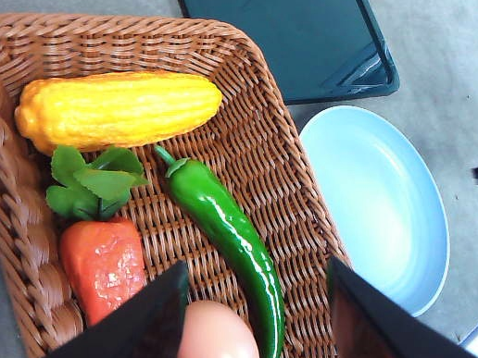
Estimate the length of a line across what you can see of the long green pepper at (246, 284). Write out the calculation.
Real size ≈ 14.5 cm
Edge pixels: (190, 159), (279, 357)
Size in the image = √((279 - 190)² + (357 - 159)²) = 217 px
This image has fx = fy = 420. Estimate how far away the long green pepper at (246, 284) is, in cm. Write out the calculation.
Depth = focal length × real size / size in the image = 420 × 14.5 / 217 = 28.1 cm
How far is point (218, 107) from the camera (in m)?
0.335
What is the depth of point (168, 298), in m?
0.101
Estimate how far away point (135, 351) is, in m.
0.082
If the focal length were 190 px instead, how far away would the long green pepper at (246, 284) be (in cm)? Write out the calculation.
Depth = focal length × real size / size in the image = 190 × 14.5 / 217 = 12.7 cm
